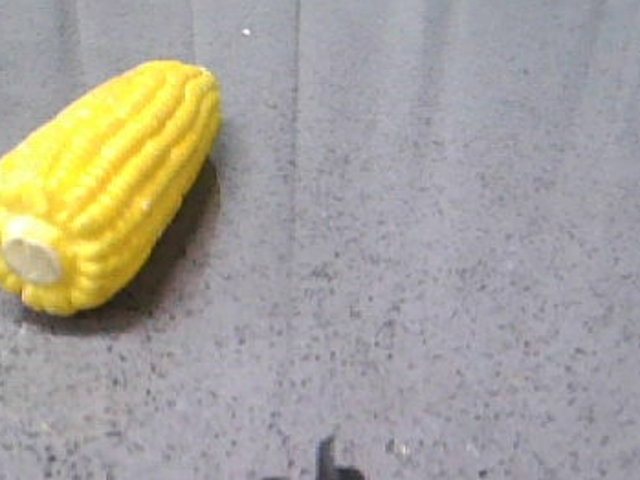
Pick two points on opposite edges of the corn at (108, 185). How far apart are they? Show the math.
Actual span ≈ 5.2 cm
Edges: (54, 117), (154, 241)
Span in the image = √((154 - 54)² + (241 - 117)²) = 159 px
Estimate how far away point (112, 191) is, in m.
0.261
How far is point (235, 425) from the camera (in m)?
0.237
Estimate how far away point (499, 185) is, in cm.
37.5
